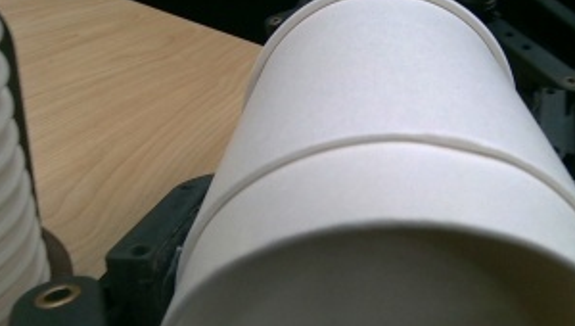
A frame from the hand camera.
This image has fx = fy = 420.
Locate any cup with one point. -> [388, 183]
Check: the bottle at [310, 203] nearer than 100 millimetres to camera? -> I don't see the bottle anywhere in the frame.
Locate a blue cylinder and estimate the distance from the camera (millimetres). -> No blue cylinder in view, so I can't say.
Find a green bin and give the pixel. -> I don't see the green bin anywhere in the frame.
